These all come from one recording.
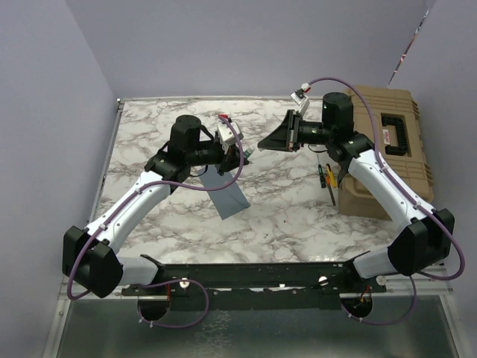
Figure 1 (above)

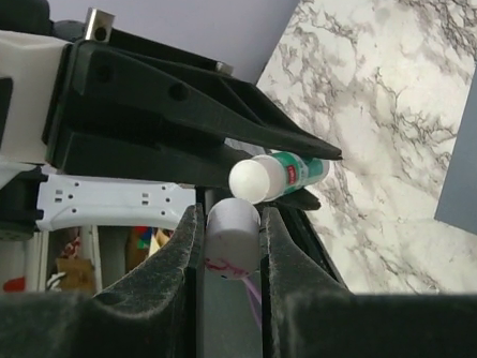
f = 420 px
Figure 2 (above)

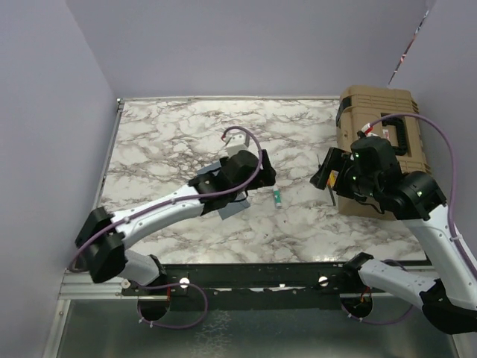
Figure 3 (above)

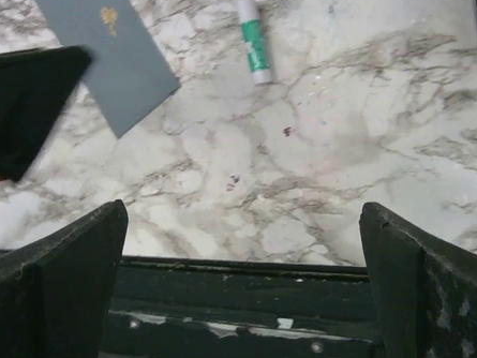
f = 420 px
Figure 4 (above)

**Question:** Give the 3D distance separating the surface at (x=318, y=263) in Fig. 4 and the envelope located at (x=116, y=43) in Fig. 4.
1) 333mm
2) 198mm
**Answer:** 1

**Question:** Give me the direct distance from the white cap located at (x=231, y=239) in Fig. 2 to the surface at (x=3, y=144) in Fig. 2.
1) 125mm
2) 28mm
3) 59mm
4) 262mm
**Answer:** 1

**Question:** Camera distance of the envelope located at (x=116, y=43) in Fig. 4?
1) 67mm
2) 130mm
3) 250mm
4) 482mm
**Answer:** 4

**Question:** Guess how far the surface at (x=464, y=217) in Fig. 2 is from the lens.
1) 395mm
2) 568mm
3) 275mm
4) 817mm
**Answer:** 1

